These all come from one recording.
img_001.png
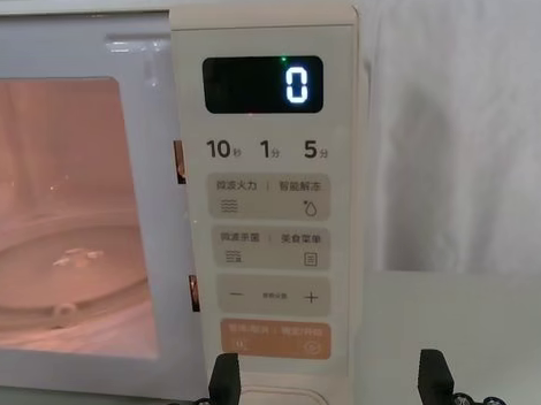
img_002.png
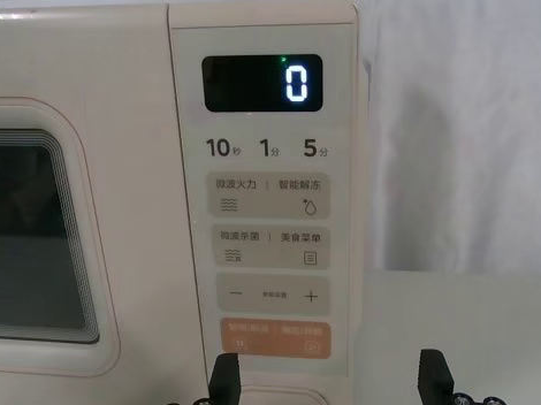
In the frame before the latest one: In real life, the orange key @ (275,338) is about 5.9 cm long.
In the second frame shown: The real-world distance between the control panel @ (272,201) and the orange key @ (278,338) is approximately 7.7 cm.
